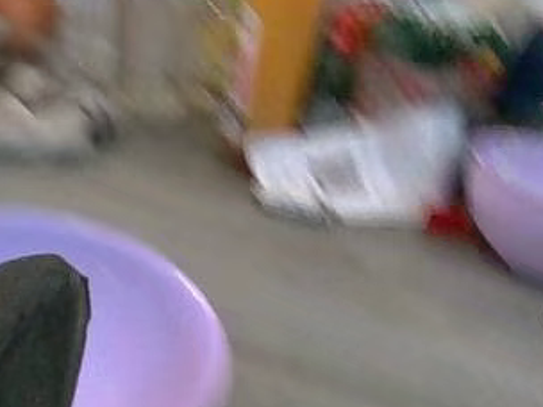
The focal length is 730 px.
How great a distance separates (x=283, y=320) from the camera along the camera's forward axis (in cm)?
35.0

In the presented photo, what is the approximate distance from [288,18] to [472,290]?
8.27 inches

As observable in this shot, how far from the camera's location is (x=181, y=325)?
23.2 cm

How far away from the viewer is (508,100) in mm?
540

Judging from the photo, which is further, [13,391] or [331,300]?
[331,300]

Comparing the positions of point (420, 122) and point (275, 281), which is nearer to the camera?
point (275, 281)

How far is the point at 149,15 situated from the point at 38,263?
0.524 m

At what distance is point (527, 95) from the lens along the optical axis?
1.748 ft

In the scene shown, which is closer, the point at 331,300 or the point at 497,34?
the point at 331,300

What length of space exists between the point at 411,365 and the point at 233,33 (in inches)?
15.12

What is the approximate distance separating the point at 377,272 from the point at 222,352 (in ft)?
0.726

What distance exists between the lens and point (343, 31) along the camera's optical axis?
51.3 cm

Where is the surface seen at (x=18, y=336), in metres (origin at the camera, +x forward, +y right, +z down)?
(0.073, -0.026, 0.014)

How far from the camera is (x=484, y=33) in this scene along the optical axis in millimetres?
508

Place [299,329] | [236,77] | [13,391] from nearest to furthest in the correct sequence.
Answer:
[13,391] → [299,329] → [236,77]

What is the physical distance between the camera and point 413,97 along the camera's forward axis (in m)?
0.502

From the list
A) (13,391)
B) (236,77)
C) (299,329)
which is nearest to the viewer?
(13,391)

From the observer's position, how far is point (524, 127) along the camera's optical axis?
1.729ft

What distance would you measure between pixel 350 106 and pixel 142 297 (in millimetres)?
322

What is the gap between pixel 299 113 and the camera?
52.0 cm

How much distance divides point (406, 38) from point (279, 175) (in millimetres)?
124

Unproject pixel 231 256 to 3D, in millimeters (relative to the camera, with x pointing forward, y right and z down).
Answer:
(402, -23, 29)

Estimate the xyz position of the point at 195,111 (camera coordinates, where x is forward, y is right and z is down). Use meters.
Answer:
(0.613, -0.064, -0.077)
